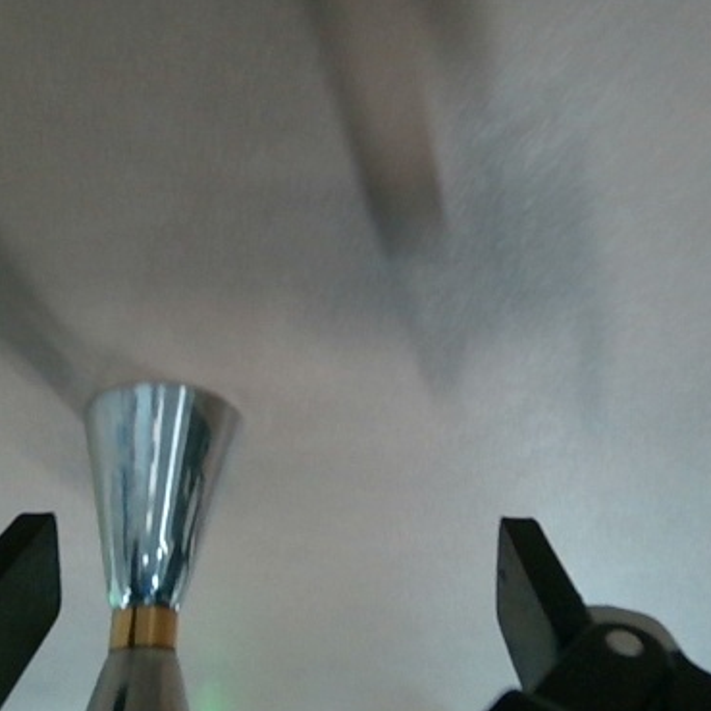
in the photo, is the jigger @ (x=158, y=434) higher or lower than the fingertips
Higher
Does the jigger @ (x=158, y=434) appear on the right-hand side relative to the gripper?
No
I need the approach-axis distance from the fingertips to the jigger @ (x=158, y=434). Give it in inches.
1.0
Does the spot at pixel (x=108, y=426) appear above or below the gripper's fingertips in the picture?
Above
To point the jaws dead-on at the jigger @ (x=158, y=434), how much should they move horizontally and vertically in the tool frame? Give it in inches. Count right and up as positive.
(-1.2, 0.8)
